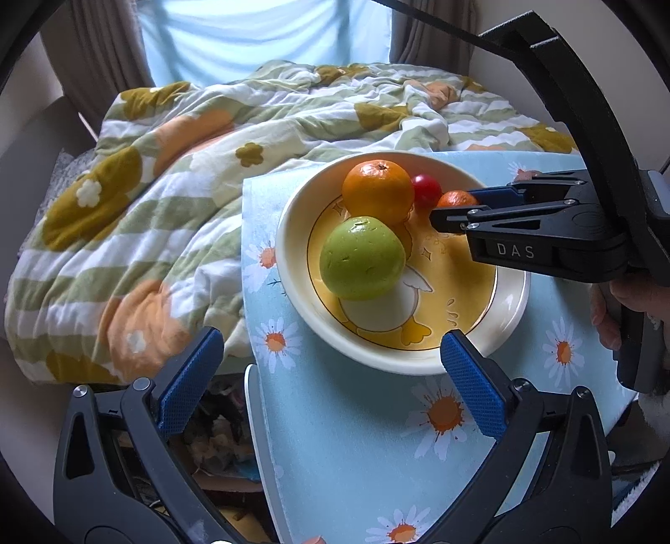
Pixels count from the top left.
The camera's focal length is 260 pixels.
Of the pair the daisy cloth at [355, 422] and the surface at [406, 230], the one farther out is the surface at [406, 230].
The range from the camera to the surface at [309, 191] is 8.3 inches.
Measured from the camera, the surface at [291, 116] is 24.3 inches away.
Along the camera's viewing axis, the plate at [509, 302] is 6.1 inches out.
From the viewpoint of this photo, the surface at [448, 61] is 42.6 inches away.
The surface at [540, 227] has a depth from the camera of 3.4 inches.
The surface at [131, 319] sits 14.5 inches from the camera.
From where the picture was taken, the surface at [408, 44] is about 39.6 inches away.
